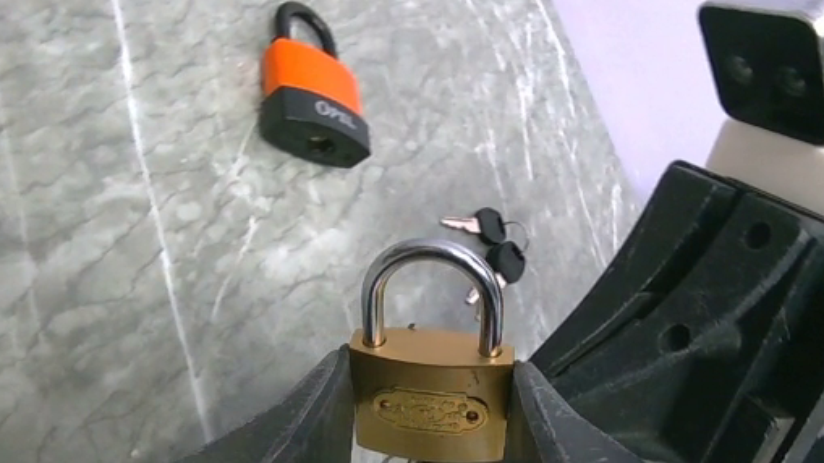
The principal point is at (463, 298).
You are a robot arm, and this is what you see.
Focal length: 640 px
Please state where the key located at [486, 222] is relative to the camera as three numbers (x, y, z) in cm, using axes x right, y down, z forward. (1.3, -4.4, 36.6)
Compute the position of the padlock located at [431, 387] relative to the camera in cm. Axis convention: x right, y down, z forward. (-0.7, 2.0, 14.0)
